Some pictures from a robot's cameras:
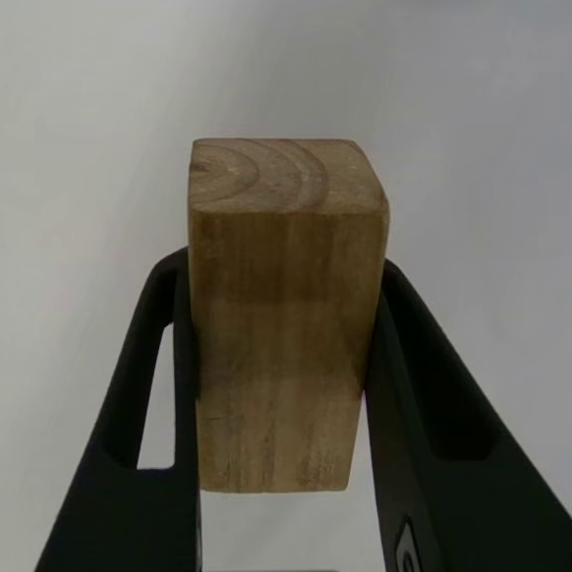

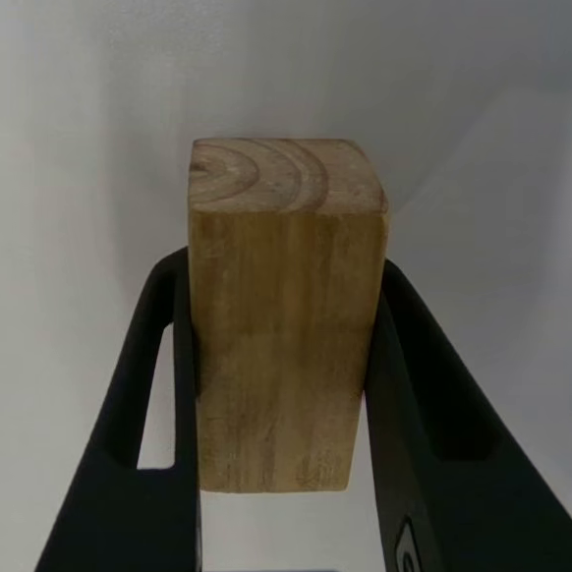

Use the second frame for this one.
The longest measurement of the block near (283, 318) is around 2.7 in.
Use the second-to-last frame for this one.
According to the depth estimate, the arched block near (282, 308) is 4.1 in from the camera.
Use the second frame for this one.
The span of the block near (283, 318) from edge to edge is 1.2 in.
